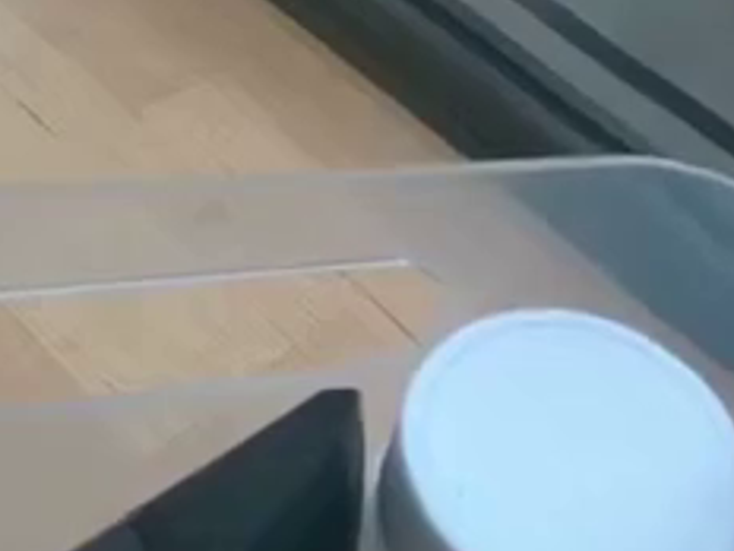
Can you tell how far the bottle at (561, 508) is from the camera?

92 millimetres

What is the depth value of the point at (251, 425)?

181 millimetres

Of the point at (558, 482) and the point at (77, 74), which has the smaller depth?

the point at (558, 482)

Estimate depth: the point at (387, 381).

191 millimetres

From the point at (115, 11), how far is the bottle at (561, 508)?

190 millimetres

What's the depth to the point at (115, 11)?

245 millimetres

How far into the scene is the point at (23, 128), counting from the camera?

216 millimetres

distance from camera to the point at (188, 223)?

207 millimetres

